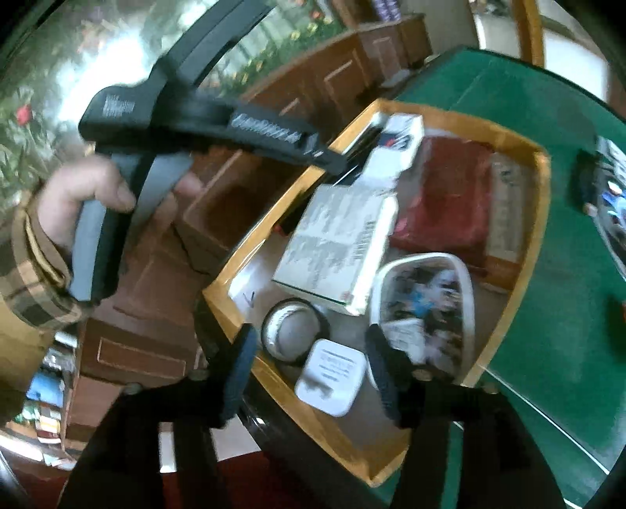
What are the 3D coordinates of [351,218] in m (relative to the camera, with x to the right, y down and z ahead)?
(0.031, -0.036, 0.182)

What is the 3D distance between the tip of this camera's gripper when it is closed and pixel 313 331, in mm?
73

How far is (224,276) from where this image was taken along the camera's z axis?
0.911ft

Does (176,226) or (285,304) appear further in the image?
(176,226)

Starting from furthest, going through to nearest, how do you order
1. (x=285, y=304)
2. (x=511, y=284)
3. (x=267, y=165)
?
(x=267, y=165) → (x=285, y=304) → (x=511, y=284)

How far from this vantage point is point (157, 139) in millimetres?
80

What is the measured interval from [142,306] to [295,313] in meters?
0.931

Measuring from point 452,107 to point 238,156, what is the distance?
75.6cm

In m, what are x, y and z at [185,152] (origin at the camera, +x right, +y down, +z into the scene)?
(-0.059, -0.052, 0.093)

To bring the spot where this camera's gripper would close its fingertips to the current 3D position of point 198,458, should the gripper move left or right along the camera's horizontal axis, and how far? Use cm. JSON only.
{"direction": "left", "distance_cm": 3.2}

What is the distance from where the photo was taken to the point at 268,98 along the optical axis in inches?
29.23

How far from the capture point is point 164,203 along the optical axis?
10.0cm

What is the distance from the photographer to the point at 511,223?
0.140 meters

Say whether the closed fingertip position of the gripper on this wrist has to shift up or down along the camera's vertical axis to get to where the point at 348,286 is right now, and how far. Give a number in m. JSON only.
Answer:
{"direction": "up", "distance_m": 0.022}

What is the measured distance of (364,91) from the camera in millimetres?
1015

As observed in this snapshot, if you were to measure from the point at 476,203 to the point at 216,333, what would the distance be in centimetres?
28.8

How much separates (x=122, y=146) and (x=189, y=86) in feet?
0.131

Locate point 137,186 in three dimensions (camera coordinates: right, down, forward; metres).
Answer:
(-0.079, -0.036, 0.086)

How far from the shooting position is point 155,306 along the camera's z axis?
2.871 feet

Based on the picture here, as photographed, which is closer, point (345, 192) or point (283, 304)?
point (345, 192)

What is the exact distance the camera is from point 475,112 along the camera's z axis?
0.228 metres

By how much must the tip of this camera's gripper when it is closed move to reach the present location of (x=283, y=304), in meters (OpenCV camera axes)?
(-0.025, -0.001, 0.088)

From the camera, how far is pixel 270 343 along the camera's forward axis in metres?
0.206

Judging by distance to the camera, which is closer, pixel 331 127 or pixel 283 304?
pixel 283 304

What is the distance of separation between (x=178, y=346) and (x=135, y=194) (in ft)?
3.966

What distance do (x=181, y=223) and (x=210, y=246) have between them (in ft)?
0.565

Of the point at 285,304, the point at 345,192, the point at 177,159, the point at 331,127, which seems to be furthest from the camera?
the point at 331,127
